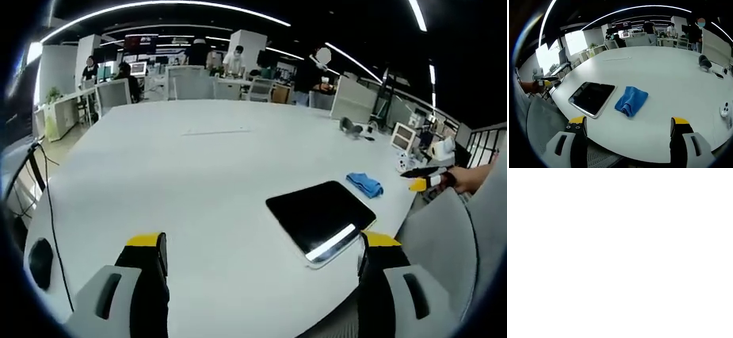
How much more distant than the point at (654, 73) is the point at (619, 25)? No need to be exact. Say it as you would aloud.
two hundred twenty-seven centimetres
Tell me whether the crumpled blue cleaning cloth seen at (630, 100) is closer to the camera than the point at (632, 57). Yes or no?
yes
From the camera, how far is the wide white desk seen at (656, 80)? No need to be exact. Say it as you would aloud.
thirty centimetres
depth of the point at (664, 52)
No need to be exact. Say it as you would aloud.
sixty-two centimetres
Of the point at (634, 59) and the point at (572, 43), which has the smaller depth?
the point at (634, 59)
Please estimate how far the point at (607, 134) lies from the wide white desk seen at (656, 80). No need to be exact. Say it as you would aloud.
twenty-eight centimetres
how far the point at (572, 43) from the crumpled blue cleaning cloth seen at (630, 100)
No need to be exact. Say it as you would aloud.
four hundred ninety-two centimetres
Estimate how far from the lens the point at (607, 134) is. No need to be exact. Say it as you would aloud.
sixteen centimetres
